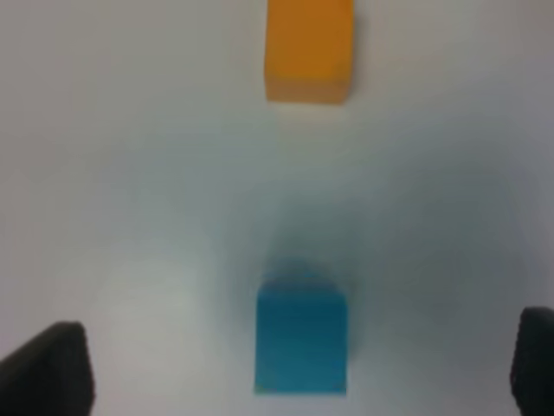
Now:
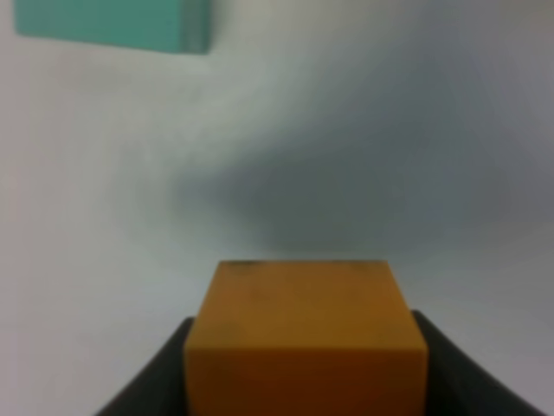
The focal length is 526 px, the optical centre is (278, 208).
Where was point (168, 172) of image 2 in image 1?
out of view
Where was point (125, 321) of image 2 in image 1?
out of view
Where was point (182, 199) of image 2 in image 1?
out of view
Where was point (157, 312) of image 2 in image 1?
out of view
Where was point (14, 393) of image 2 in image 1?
out of view
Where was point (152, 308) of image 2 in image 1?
out of view
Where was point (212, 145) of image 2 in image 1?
out of view
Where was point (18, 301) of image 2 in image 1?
out of view
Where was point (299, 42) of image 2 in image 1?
out of view
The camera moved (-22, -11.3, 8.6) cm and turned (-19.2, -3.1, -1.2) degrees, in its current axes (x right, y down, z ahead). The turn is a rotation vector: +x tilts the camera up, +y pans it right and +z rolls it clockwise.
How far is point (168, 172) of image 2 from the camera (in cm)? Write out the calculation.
In image 1: out of view, so can't triangulate
Depth ≈ 17.7 cm
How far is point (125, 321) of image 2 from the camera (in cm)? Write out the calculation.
In image 1: out of view, so can't triangulate
Depth ≈ 19.2 cm
